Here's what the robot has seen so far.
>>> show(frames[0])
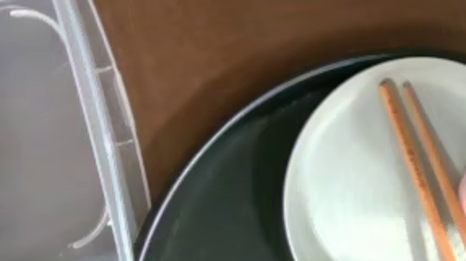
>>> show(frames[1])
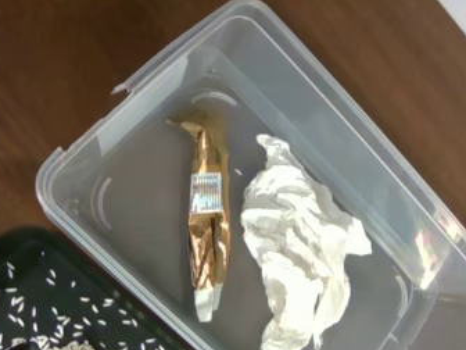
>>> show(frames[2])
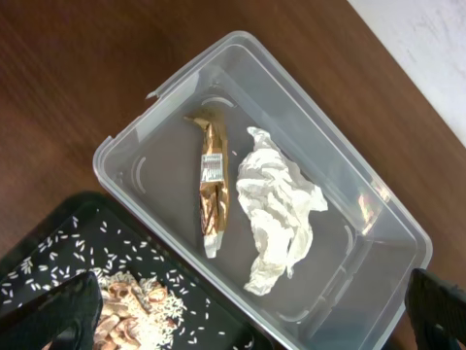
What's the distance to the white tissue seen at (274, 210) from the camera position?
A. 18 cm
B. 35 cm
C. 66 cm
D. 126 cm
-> B
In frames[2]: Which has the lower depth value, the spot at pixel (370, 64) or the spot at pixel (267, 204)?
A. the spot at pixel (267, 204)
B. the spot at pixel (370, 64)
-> A
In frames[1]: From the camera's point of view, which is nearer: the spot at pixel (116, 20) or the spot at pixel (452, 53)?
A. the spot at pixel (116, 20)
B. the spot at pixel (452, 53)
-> A
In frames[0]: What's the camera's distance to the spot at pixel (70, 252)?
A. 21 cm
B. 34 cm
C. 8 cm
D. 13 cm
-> B
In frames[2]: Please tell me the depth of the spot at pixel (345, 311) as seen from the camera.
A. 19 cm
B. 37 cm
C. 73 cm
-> B
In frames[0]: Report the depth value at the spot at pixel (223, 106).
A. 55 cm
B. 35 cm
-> B
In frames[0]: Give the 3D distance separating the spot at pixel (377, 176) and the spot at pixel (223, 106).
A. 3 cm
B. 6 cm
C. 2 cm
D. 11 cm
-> D
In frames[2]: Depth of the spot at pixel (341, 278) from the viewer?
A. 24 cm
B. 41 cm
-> B
